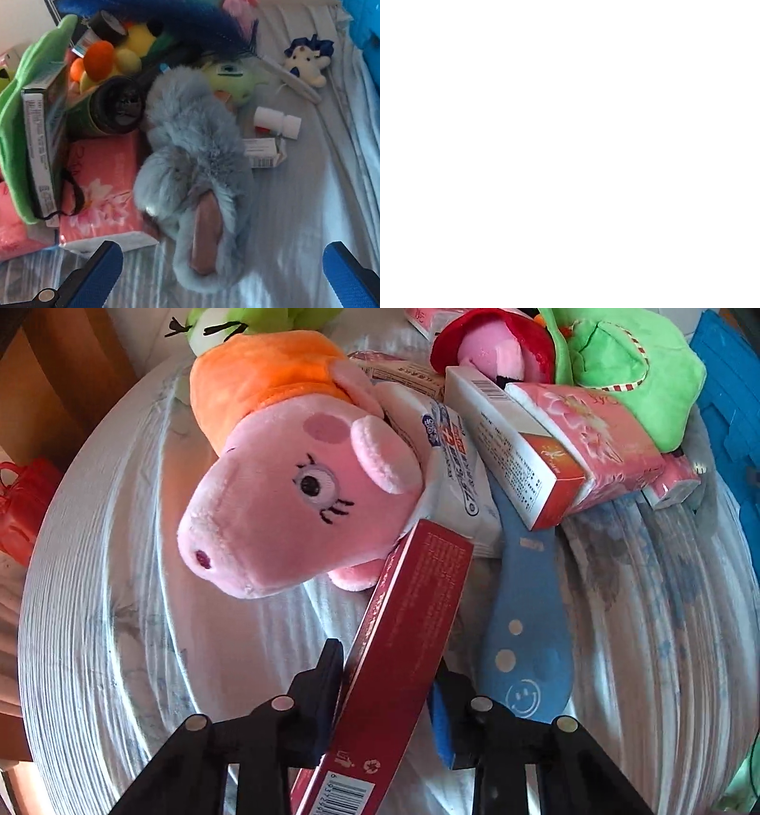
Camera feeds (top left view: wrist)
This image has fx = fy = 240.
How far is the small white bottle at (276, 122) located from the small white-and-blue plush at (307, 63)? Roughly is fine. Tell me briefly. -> ~0.10 metres
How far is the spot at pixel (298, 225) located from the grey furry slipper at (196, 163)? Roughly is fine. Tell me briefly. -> ~0.11 metres
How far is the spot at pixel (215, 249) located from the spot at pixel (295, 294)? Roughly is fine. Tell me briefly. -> ~0.08 metres
